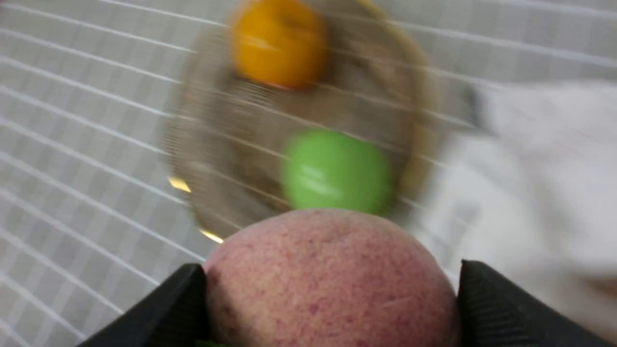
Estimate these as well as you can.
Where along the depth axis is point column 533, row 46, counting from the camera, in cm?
approx. 34.7cm
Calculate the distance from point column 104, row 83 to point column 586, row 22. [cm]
approx. 44.8cm
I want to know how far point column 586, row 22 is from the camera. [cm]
approx. 34.6cm
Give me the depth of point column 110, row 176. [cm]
approx. 42.2cm
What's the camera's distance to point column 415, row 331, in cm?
approx. 8.4cm
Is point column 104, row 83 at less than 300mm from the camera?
no
